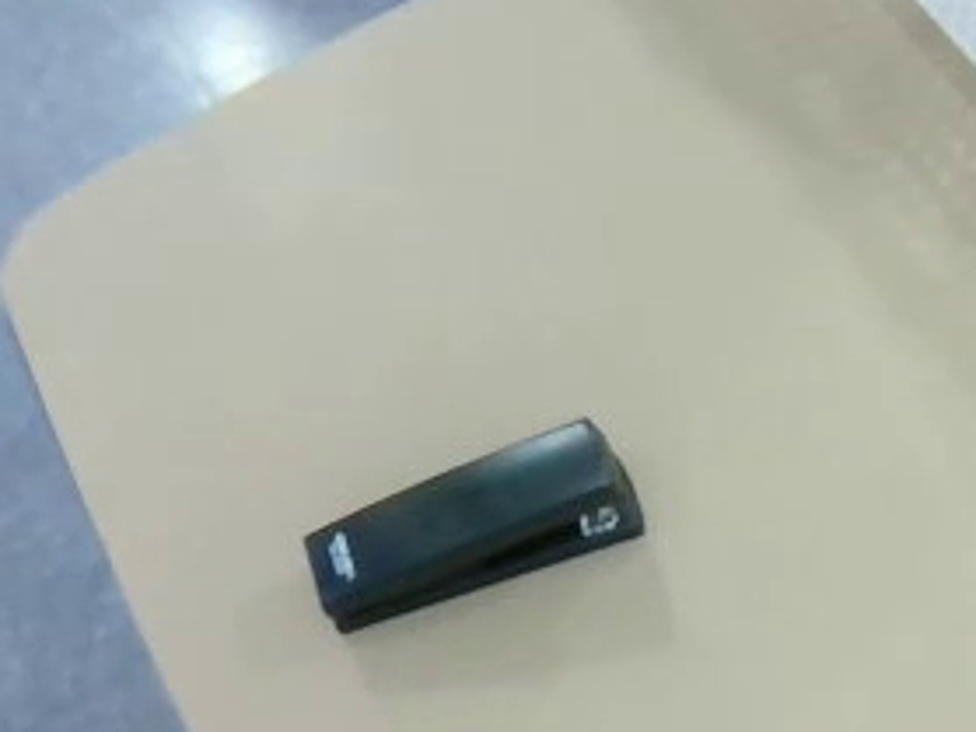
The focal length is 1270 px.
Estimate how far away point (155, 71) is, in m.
1.688
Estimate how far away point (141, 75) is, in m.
1.689
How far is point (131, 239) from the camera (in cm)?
52.3
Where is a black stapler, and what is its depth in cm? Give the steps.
Position in the image: (540, 502)
Edge pixels: (315, 576), (624, 473)
Size in the image = √((624 - 315)² + (576 - 473)²) = 326 px
Physical size ≈ 11.4 cm
Depth = focal length × physical size / size in the image = 1270 × 11.4 / 326 = 44.4 cm
